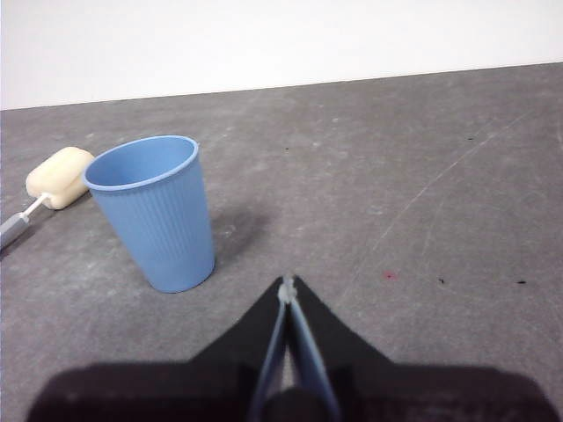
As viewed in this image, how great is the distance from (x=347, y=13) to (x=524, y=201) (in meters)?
0.477

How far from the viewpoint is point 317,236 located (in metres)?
0.360

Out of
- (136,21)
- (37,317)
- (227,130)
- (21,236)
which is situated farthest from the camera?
(136,21)

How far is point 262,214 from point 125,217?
16.3 centimetres

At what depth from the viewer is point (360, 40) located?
702mm

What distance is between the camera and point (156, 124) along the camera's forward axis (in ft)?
2.257

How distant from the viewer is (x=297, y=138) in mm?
552

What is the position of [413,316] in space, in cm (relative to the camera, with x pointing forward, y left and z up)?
(26.9, -8.5, -7.3)

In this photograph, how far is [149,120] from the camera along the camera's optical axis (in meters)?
0.713

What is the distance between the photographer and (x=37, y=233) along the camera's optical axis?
16.90 inches

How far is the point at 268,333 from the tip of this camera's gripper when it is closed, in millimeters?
43

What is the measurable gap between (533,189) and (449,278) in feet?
0.488

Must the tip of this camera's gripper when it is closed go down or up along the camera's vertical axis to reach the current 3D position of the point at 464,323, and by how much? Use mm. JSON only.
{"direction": "down", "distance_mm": 49}

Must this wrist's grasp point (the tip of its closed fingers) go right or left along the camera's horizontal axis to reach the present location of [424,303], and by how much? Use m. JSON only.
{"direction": "right", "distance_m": 0.095}

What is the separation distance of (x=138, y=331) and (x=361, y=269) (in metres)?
0.174

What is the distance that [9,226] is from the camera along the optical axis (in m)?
0.406

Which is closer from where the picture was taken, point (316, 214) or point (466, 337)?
point (466, 337)

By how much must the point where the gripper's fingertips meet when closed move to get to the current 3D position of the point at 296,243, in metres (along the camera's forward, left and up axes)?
(0.220, -0.008, -0.005)

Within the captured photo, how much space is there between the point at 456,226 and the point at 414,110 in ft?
0.928

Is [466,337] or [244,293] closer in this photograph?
[466,337]

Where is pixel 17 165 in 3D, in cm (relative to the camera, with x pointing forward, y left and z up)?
(61.0, 41.6, 6.8)

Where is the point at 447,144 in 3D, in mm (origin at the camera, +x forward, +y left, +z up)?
(469, -187, 77)

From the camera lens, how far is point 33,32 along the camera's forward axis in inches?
31.96

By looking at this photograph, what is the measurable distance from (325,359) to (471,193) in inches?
13.54

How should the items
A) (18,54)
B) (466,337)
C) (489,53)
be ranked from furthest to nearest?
(18,54) → (489,53) → (466,337)

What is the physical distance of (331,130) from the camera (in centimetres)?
55.9
